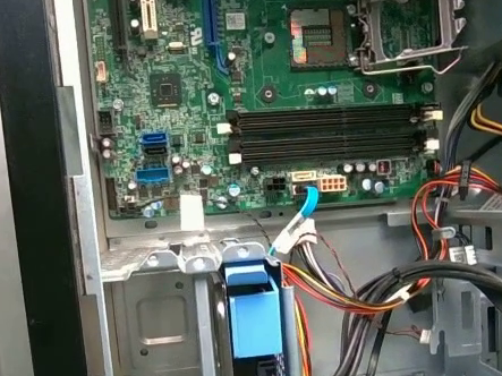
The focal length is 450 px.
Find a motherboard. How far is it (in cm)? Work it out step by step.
Location: (254, 84)
Endpoints: (95, 92), (434, 78)
Apparent size = √((434 − 95)² + (92 − 78)²) = 339 px
Real size ≈ 24.7 cm
Depth = focal length × real size / apparent size = 450 × 24.7 / 339 = 32.8 cm
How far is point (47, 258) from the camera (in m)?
0.16
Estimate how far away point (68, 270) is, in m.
0.16
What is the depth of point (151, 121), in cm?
31.6
